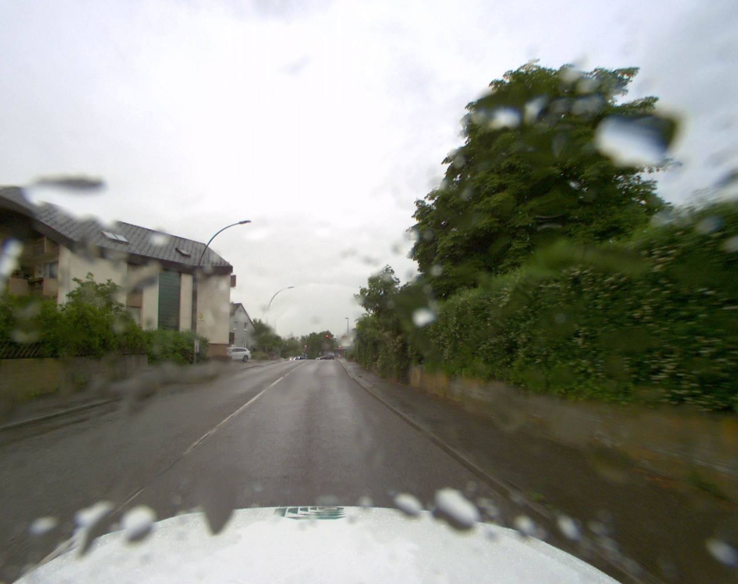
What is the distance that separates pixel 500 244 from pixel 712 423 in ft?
40.5

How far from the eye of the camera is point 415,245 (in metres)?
21.2

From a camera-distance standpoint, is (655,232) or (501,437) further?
(501,437)

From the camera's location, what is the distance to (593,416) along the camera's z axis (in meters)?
6.22

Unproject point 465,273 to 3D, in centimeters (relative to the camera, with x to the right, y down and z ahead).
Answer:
(320, -57, 1595)

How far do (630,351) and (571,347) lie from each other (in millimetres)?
1087

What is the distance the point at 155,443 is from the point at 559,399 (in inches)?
251

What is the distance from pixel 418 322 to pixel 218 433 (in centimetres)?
860

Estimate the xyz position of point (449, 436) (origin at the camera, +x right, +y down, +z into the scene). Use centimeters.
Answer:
(122, 227, 688)

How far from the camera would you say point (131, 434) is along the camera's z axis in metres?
6.83

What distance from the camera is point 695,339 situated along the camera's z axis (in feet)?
15.1

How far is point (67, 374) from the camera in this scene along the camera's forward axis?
1170 centimetres

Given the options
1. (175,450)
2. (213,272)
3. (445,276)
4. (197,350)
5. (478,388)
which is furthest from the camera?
(213,272)

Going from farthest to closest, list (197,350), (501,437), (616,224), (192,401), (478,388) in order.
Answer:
(197,350), (616,224), (192,401), (478,388), (501,437)

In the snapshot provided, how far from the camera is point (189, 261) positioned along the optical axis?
33.2 metres

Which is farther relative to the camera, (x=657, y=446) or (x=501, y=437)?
(x=501, y=437)

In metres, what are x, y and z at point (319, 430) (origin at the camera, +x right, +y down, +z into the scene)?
(-0.93, 2.51, 7.64)

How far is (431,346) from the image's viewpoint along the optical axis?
13499mm

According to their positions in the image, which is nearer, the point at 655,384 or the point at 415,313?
the point at 655,384

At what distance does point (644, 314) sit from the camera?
530 cm

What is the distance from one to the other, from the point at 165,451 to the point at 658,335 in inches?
248

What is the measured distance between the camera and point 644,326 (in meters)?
5.29

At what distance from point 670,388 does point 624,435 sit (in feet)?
3.16
